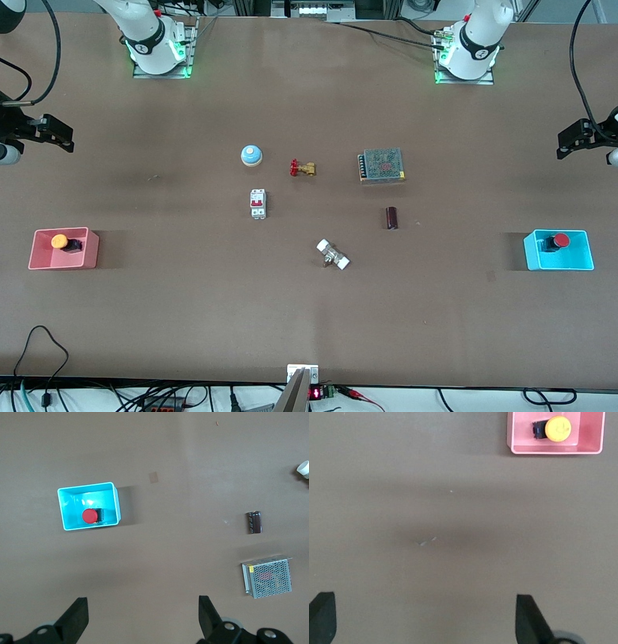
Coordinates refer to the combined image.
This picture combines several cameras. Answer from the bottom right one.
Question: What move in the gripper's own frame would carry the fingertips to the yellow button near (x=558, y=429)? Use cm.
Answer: right 17.9 cm / up 11.6 cm / forward 31.0 cm

